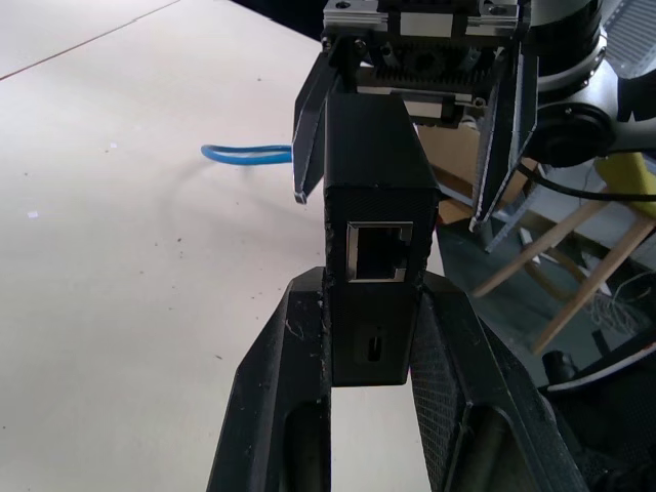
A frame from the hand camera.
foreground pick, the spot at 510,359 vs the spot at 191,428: spot at 510,359
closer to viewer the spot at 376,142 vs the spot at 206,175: spot at 376,142
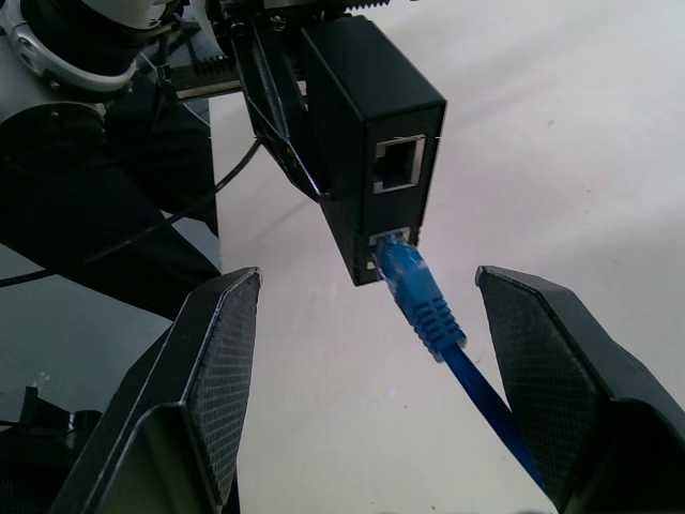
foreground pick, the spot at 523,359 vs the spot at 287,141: spot at 523,359
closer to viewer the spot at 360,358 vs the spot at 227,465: spot at 227,465
